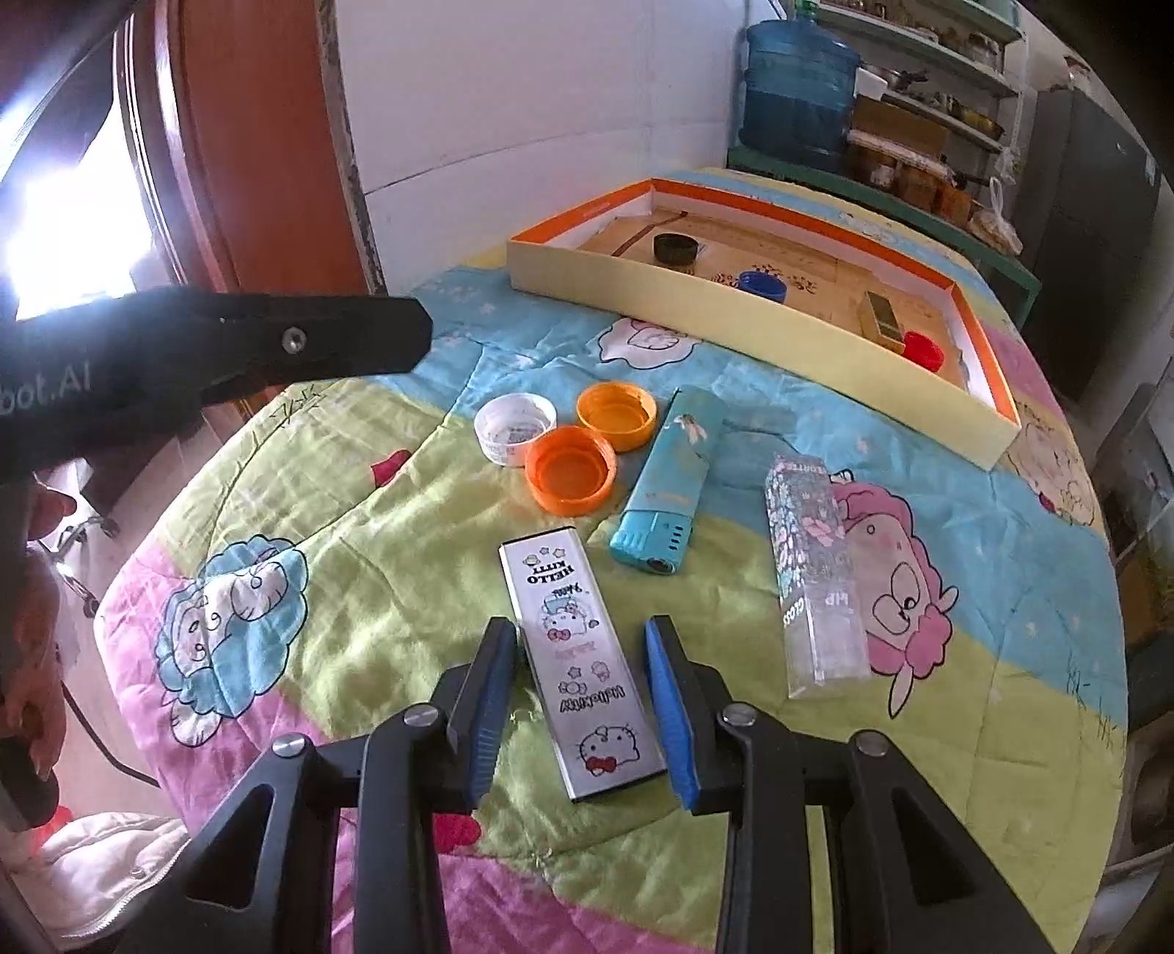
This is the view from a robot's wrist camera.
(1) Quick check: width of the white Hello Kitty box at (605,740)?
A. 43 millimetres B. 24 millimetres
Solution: B.
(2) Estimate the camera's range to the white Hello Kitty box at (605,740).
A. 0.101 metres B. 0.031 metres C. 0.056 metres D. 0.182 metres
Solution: A.
